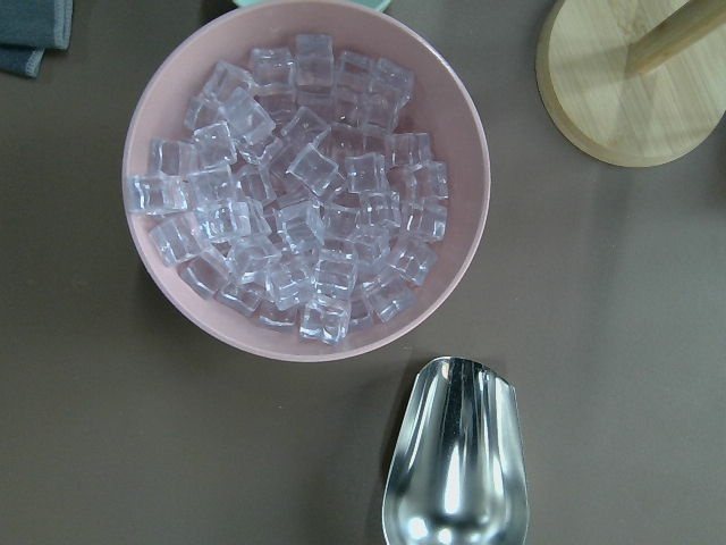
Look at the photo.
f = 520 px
The distance between the lens and the spot at x=619, y=98 is 384 millimeters.
The distance between the lens and the spot at x=98, y=377 is 371 millimeters.
The distance between the lens and the spot at x=62, y=451 is 369 millimeters.
The distance between the lens and the spot at x=393, y=435 is 383 millimeters.
The distance between the lens and the spot at x=127, y=518 is 370 millimeters.
The distance between the lens and the spot at x=17, y=241 is 370 millimeters.
